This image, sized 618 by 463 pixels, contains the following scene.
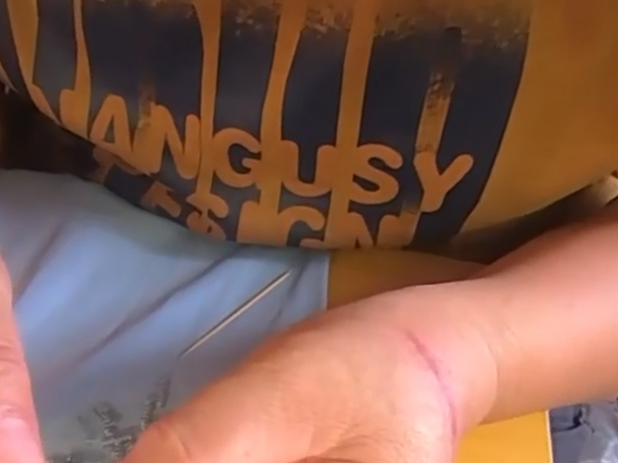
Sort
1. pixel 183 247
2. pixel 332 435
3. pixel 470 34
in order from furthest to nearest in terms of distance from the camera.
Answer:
pixel 183 247 → pixel 470 34 → pixel 332 435

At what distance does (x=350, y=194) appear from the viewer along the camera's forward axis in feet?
0.831

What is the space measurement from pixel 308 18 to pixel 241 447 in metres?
0.146

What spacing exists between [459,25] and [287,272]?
0.389 feet

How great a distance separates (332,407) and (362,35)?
12.1 centimetres

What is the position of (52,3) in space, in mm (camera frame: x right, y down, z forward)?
(-96, -84, 236)

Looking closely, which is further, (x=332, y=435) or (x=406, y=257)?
(x=406, y=257)

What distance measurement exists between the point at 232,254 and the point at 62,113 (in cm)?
9.1

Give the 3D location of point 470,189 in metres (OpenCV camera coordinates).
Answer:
(0.058, -0.014, 0.244)

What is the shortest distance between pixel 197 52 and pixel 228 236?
0.073 m

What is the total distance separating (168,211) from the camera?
0.272 m

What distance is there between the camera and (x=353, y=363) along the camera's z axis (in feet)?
0.473

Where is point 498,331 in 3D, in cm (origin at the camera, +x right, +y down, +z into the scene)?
(5.3, 2.9, 18.5)

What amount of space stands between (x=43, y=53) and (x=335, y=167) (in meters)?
0.122

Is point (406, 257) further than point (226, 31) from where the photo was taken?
Yes

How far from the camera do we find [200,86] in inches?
9.40

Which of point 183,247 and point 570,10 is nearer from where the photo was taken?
point 570,10

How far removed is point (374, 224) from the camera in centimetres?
26.2

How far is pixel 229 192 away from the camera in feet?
0.841

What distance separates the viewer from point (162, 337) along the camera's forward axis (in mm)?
243

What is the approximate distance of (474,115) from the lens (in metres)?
0.223

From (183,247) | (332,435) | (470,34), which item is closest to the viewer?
(332,435)

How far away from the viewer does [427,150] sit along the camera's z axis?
23.2 cm
